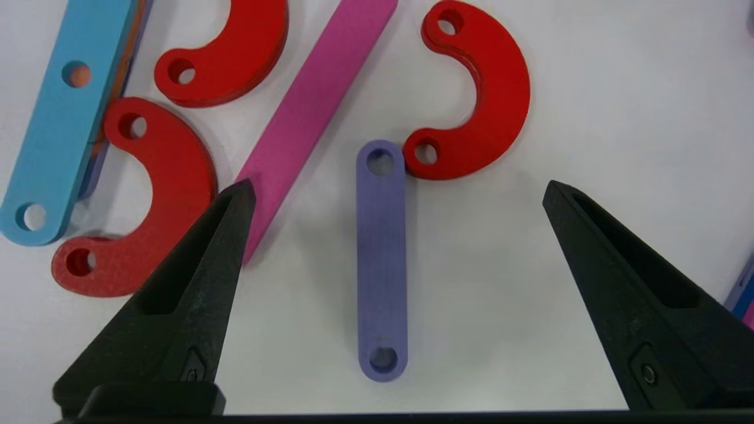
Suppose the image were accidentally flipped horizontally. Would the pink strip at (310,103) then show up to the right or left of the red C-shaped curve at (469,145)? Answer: Right
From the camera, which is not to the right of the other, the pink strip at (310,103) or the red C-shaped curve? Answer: The pink strip
